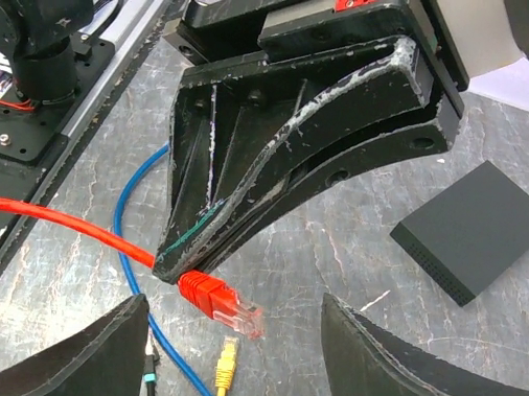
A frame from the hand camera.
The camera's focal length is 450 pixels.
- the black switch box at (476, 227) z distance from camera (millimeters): 456
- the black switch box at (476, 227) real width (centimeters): 10
